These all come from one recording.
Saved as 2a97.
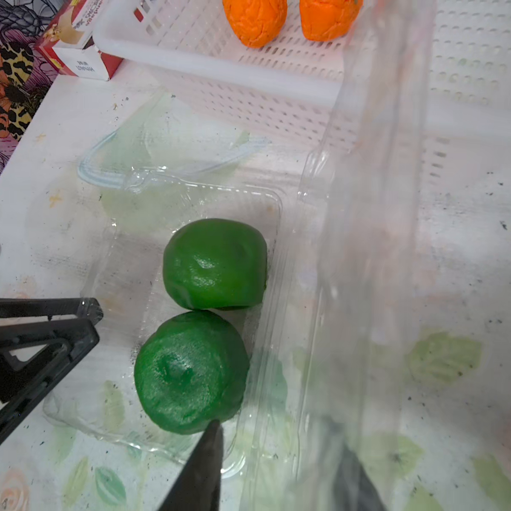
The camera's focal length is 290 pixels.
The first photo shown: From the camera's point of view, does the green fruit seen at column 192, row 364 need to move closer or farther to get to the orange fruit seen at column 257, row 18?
farther

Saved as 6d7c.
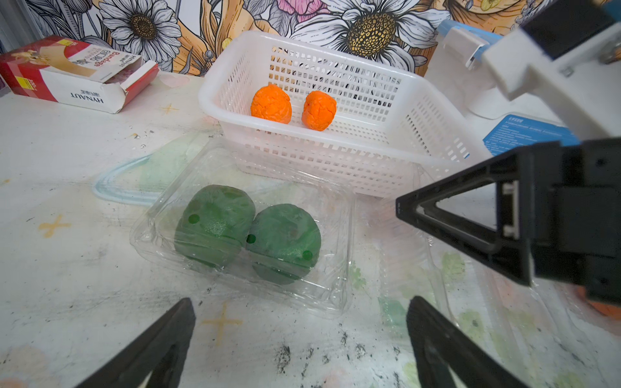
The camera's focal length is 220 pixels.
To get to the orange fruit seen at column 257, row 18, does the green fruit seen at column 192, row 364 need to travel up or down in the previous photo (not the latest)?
up

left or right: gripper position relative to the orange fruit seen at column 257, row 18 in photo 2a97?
right

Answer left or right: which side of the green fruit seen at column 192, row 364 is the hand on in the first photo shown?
right

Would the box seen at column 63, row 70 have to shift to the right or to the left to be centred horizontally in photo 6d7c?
right

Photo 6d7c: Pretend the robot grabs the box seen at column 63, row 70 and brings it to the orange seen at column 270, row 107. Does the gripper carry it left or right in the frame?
right

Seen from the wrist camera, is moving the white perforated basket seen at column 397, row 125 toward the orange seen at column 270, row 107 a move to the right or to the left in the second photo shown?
left

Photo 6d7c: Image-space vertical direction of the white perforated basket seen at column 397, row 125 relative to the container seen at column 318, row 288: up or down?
up

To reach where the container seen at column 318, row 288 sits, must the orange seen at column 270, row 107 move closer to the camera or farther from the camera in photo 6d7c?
closer

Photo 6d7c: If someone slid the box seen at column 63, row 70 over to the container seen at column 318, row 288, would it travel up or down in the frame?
down

